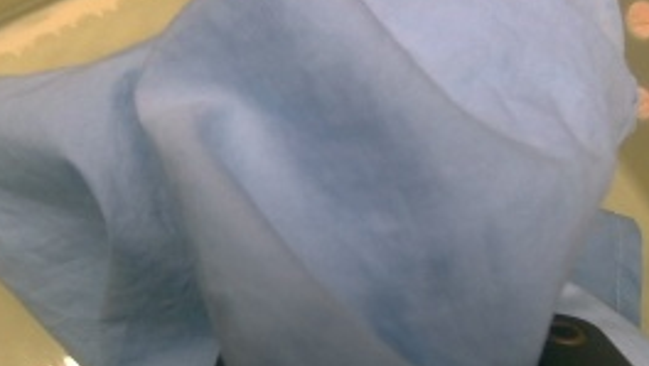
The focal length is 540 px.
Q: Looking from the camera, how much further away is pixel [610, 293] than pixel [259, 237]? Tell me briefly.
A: Around 6.4 centimeters, I think.
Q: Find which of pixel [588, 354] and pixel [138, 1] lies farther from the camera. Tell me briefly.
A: Pixel [138, 1], I'd say.
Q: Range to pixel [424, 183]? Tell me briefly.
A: Pixel [424, 183] sits about 6.5 centimeters away.
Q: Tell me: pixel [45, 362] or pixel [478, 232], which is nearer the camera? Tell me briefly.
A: Going with pixel [478, 232].
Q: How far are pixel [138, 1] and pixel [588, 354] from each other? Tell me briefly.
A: That's roughly 15.6 centimeters.
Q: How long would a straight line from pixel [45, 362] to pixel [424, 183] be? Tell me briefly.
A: It comes to 12.0 centimeters.
